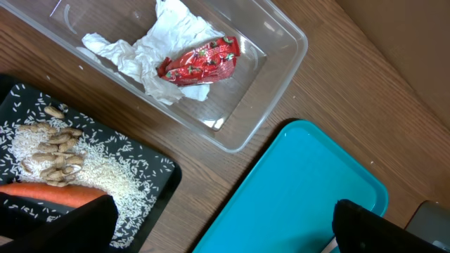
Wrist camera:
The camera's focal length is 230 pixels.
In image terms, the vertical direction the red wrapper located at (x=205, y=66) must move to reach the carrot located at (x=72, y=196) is down.
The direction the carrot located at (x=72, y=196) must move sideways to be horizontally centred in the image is right.
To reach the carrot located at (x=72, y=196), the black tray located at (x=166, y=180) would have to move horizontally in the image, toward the left.
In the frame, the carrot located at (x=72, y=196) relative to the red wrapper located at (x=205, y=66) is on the left.
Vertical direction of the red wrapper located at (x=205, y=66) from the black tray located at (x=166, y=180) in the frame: up
